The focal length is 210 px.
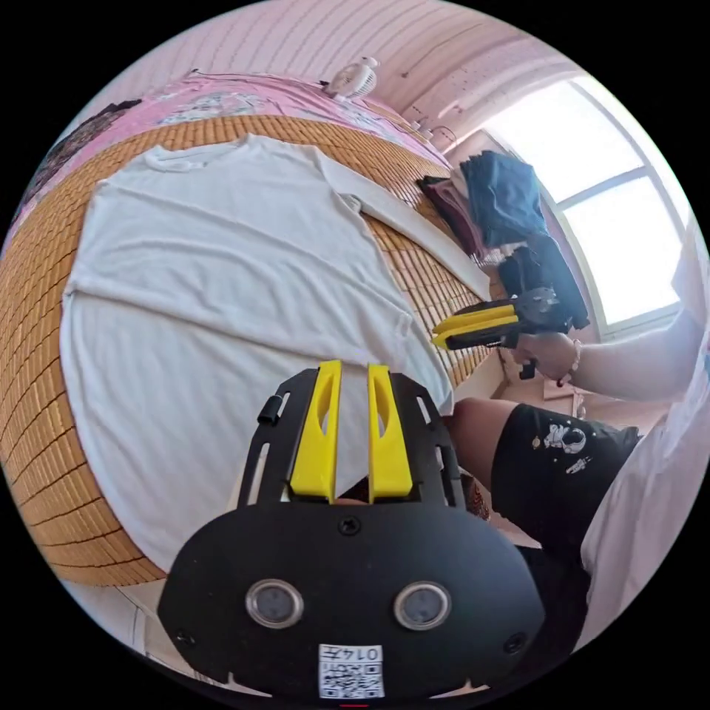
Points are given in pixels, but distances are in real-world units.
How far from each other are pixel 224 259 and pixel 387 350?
0.230m

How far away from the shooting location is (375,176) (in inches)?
14.60

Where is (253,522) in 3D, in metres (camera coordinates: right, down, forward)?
(-0.029, 0.045, 0.043)

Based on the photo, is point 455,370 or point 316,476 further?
point 455,370

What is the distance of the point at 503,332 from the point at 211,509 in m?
0.349

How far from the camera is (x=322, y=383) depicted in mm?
102

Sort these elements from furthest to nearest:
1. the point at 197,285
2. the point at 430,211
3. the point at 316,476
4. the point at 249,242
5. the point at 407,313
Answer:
the point at 430,211, the point at 407,313, the point at 249,242, the point at 197,285, the point at 316,476

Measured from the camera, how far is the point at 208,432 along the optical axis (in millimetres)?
157

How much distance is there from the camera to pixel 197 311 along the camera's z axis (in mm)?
168

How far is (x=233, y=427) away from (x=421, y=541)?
18.5 centimetres

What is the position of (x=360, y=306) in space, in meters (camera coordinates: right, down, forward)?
(0.006, -0.072, 0.265)

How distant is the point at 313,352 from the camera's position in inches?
8.77

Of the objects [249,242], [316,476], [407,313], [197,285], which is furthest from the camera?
[407,313]

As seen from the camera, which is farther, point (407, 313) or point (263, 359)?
point (407, 313)

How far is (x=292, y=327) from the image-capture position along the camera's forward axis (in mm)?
217

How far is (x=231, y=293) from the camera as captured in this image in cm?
18.9

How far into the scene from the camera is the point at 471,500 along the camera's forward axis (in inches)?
13.37

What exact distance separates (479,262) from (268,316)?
62.2cm

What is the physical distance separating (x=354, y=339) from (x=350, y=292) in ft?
0.211

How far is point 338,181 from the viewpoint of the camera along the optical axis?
0.299m

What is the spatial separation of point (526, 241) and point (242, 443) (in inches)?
30.16

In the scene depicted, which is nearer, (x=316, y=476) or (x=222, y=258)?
(x=316, y=476)

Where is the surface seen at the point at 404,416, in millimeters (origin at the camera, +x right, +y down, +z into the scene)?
(20, 23, 86)
